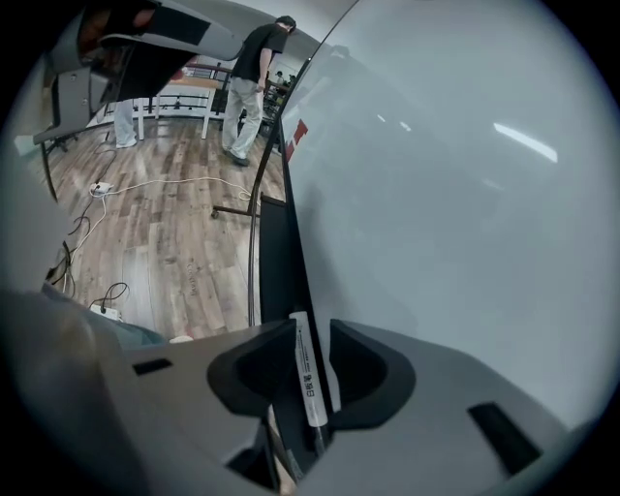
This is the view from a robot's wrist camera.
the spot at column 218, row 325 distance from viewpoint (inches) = 27.5
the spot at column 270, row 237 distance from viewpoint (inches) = 7.1
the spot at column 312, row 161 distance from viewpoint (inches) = 7.4
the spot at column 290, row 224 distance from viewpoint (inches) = 8.2
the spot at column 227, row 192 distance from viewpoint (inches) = 50.0
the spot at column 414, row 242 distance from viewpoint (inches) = 2.7
